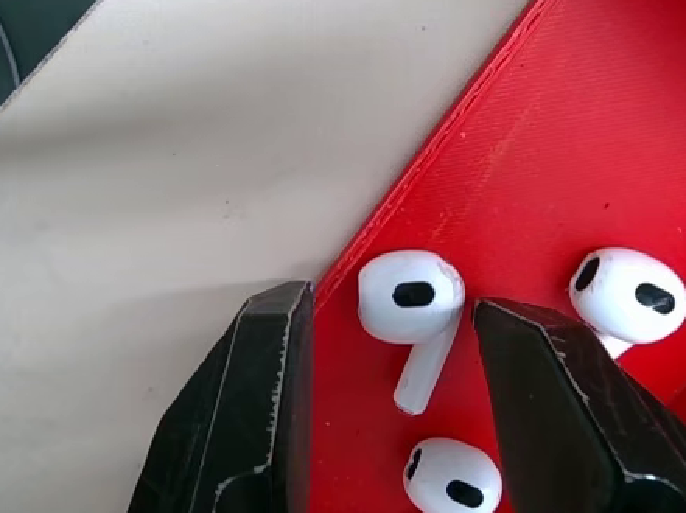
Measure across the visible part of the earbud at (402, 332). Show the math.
Actual size ≈ 1.5 cm
Edge pixels: (367, 332), (455, 332)
Size in pixels = 455 - 367 = 88 px
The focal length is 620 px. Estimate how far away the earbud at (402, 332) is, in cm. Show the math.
Distance from the camera = focal length × actual size / size in pixels = 620 × 1.5 / 88 = 10.6 cm
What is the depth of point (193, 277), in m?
0.104
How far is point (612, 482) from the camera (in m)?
0.062
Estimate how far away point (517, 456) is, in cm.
8.3
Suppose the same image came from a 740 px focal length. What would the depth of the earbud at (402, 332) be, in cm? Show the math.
Distance from the camera = focal length × actual size / size in pixels = 740 × 1.5 / 88 = 12.6 cm
